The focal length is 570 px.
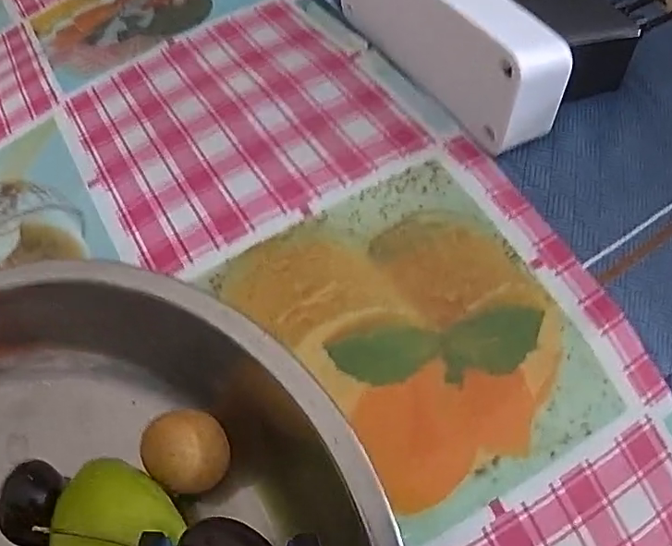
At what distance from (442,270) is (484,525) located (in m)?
0.085

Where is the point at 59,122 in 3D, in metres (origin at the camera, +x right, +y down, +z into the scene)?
(-0.127, -0.079, 0.245)

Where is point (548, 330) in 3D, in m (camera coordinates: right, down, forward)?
(0.072, 0.016, 0.181)

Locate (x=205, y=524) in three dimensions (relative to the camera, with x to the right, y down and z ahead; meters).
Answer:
(-0.028, 0.055, 0.113)

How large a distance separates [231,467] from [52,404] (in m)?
0.071

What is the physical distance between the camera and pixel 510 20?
0.628 feet

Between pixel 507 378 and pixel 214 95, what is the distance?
0.169 meters

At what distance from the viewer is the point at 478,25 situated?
189 mm

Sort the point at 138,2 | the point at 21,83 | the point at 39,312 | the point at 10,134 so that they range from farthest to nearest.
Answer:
the point at 138,2 → the point at 21,83 → the point at 10,134 → the point at 39,312

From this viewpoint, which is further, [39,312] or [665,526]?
[39,312]

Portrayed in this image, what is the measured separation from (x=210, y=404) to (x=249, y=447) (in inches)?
0.76

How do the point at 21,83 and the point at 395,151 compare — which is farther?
the point at 21,83

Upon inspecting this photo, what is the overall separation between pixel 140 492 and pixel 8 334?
3.31 inches

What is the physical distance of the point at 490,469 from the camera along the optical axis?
16.0cm

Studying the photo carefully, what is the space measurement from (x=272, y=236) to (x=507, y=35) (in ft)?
0.377

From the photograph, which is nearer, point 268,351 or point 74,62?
point 268,351

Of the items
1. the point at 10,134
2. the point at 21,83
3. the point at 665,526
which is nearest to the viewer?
the point at 665,526

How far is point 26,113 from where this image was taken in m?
0.251

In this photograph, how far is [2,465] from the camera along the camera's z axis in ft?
0.544

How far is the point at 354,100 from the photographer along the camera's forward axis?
237mm

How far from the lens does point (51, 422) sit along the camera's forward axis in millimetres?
172

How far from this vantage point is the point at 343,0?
26.0 centimetres

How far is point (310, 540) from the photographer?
0.107 metres
